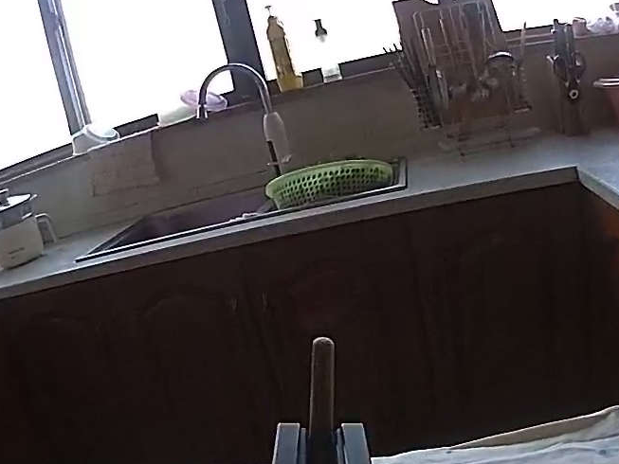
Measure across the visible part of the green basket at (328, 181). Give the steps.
Real span ≈ 29.7 cm
Edge pixels: (268, 196), (392, 165)
Span in the image = √((392 − 268)² + (196 − 165)²) = 128 px
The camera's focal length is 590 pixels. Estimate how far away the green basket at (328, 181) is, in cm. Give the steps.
Depth = focal length × real span / span in the image = 590 × 29.7 / 128 = 136.9 cm
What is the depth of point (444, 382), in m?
1.34
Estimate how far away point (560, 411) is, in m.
1.30
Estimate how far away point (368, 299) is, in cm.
129.7
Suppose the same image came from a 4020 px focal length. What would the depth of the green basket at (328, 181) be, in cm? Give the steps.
Depth = focal length × real span / span in the image = 4020 × 29.7 / 128 = 932.8 cm
